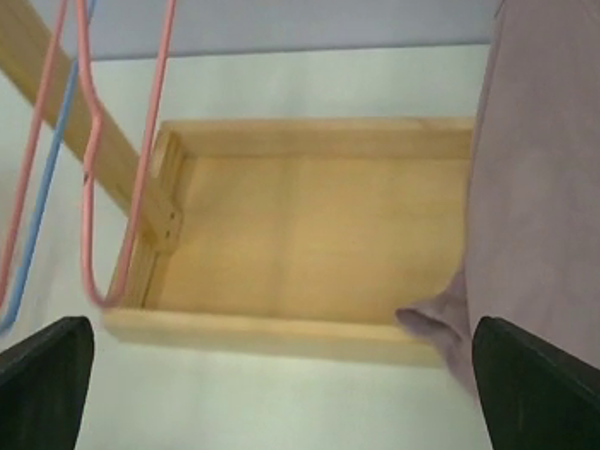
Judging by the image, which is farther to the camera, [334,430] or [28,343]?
[334,430]

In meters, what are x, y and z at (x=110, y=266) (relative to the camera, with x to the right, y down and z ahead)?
(-0.200, 0.043, 0.699)

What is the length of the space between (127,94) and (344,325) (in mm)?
441

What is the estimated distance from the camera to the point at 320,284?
637 millimetres

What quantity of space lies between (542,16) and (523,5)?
0.047 ft

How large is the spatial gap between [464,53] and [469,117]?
0.477 feet

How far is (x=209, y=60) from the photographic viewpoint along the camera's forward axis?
2.740 feet

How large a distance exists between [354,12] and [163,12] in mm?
225

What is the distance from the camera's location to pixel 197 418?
1.945ft

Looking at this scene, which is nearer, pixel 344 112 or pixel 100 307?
pixel 100 307

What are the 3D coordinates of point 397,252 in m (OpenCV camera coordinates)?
(0.092, 0.027, 0.640)

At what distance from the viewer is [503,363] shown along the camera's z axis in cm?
13.1

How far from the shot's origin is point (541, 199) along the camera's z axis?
0.443 metres

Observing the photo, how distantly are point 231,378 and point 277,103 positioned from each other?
32.9 centimetres

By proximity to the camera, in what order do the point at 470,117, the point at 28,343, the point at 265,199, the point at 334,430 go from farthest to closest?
the point at 265,199 → the point at 470,117 → the point at 334,430 → the point at 28,343

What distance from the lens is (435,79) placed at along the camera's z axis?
751 mm

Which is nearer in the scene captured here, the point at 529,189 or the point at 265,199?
the point at 529,189

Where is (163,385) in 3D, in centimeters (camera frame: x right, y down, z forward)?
(-12.7, 15.0, 61.5)

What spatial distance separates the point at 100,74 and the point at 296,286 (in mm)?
419

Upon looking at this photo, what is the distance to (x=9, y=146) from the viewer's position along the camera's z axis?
821mm

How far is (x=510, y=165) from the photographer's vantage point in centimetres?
45.6

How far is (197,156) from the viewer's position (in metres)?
0.741

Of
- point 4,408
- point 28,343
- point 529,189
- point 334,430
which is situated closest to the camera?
point 4,408
